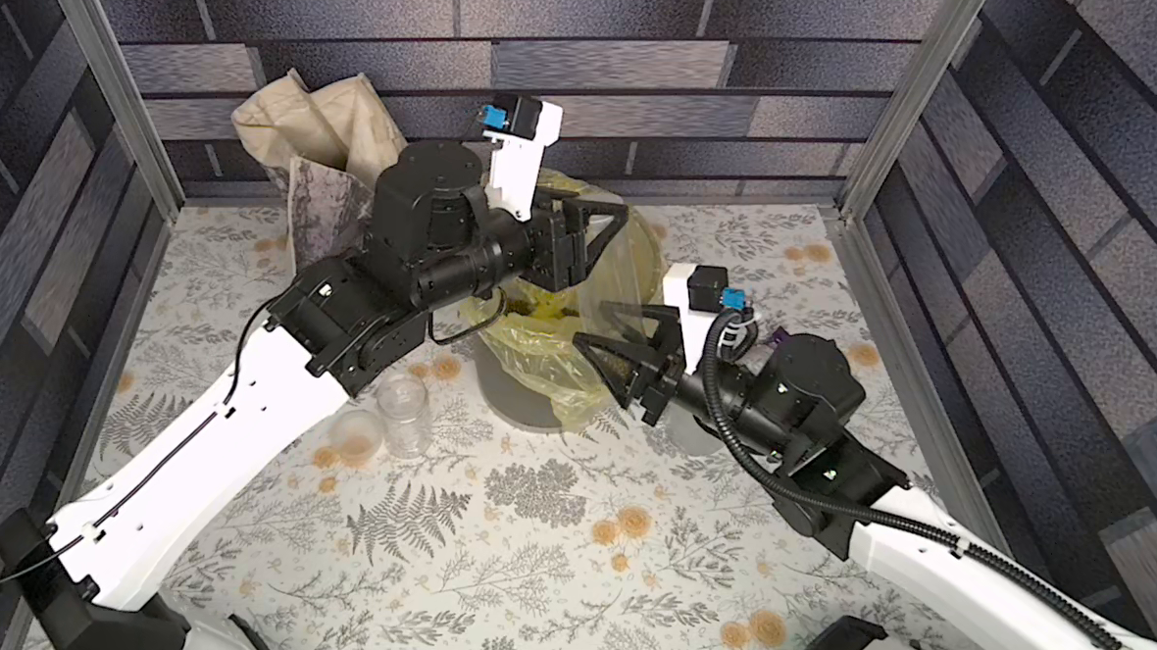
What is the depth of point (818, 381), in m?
0.539
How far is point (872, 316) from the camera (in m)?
1.106
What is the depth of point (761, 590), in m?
0.834
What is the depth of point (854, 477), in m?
0.564
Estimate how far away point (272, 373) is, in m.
0.444
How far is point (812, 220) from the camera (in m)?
1.211
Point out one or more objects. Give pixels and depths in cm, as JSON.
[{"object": "small clear bean jar", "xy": [409, 429], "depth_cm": 93.9}]
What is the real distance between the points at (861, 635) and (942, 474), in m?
0.379
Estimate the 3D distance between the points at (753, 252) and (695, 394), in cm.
62.1
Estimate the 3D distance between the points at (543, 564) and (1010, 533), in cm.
61.1
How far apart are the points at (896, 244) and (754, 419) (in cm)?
74.8
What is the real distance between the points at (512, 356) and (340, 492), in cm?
33.1
